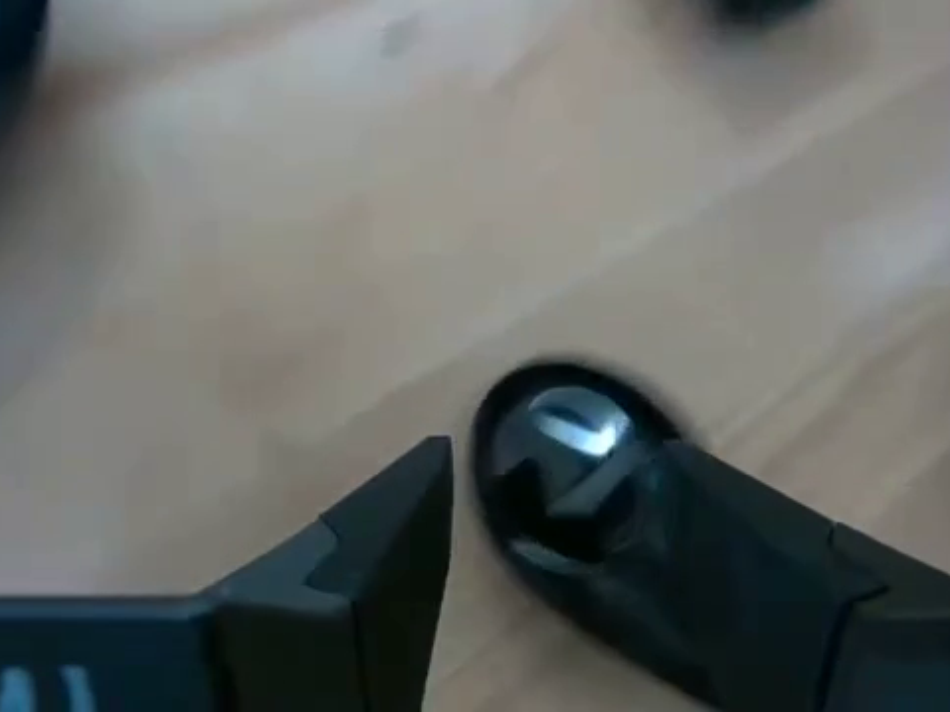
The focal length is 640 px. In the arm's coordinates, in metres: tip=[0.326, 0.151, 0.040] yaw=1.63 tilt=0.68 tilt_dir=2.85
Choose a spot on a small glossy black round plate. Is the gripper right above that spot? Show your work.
Small glossy black round plate: pixel (555, 465)
Spot straight below the gripper: (534, 483)
Error right in the image ≈ 0.004 m
Error up in the image ≈ 0.004 m
Image right, in the arm's axes = (cos(yaw), sin(yaw)) = (cos(1.63), sin(1.63)) = (-0.059, 0.998)
Image up, in the arm's axes = (-sin(yaw), cos(yaw)) = (-0.998, -0.059)
Move = error right × image right + error up × image up = 0.004 × (-0.059, 0.998) + 0.004 × (-0.998, -0.059) = (-0.004, 0.004) m
Goal = tip + move = (0.326, 0.151) + (-0.004, 0.004) = (0.322, 0.155) m
Length of the move = √((-0.004)² + 0.004²) = 0.006 m
Lined up (within 0.02 m)? 0.006 < 0.02, so yes
